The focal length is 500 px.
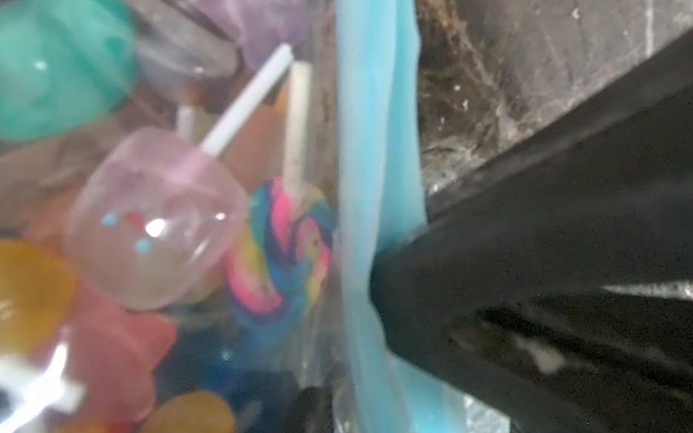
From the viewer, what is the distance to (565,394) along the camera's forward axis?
0.210 feet

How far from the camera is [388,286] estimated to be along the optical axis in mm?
74

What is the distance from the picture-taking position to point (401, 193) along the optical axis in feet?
0.247

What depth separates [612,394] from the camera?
0.063 meters

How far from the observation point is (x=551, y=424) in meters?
0.066

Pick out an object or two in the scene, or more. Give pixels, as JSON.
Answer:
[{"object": "pale blue zip strip", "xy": [377, 37]}]

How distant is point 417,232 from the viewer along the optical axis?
0.231 ft
